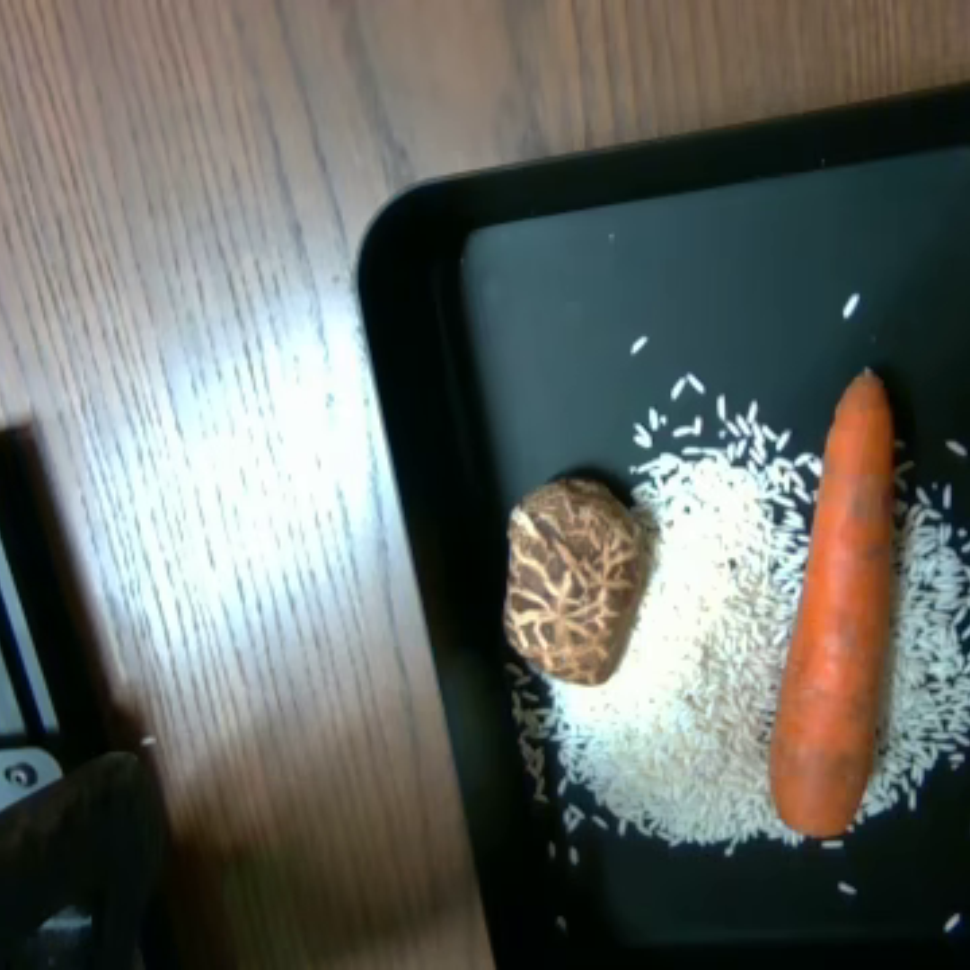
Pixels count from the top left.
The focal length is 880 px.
In the image, to point at the black tray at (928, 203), up or down for the end effector?
Answer: up
Along the approach direction, how far must the gripper still advance to reach the black tray? Answer in centimetres.
Answer: 18 centimeters
how far is the carrot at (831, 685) in front of gripper along the direction its pointing
Answer in centimetres.
Answer: 13 centimeters
Must the jaws be moved left so they line up with the black tray? (yes/no)
Answer: no
In this picture, the carrot is left of the gripper or right?
Answer: right
